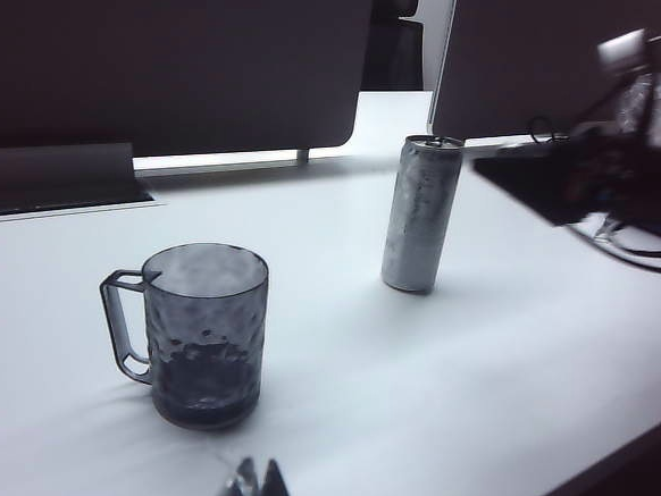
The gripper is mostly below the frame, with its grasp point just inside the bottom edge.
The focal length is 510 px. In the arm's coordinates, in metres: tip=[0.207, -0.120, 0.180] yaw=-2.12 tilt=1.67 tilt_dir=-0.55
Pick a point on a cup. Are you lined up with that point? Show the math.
Cup: pixel (185, 284)
Spot straight below the gripper: below the picture
Gap right in the picture ≈ -0.072 m
Gap up in the picture ≈ 0.243 m
Picture right, in the arm's axes = (cos(yaw), sin(yaw)) = (cos(-2.12), sin(-2.12)) = (-0.522, -0.853)
Picture up, in the arm's axes = (-sin(yaw), cos(yaw)) = (0.853, -0.522)
Move = gap right × picture right + gap up × picture up = -0.072 × (-0.522, -0.853) + 0.243 × (0.853, -0.522) = (0.245, -0.065) m
Target = tip + move = (0.207, -0.120) + (0.245, -0.065) = (0.452, -0.185) m
Distance to move = √(0.245² + (-0.065)²) = 0.253 m
Lined up (within 0.02 m)? 0.253 ≥ 0.02, so no
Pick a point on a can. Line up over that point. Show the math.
Can: pixel (429, 165)
Spot straight below the gripper: below the picture
Gap right in the picture ≈ 0.115 m
Gap up in the picture ≈ 0.386 m
Picture right, in the arm's axes = (cos(yaw), sin(yaw)) = (cos(-2.12), sin(-2.12)) = (-0.522, -0.853)
Picture up, in the arm's axes = (-sin(yaw), cos(yaw)) = (0.853, -0.522)
Move = gap right × picture right + gap up × picture up = 0.115 × (-0.522, -0.853) + 0.386 × (0.853, -0.522) = (0.269, -0.300) m
Target = tip + move = (0.207, -0.120) + (0.269, -0.300) = (0.476, -0.420) m
Distance to move = √(0.269² + (-0.300)²) = 0.403 m
Lined up before moving (within 0.02 m)? 0.403 ≥ 0.02, so no
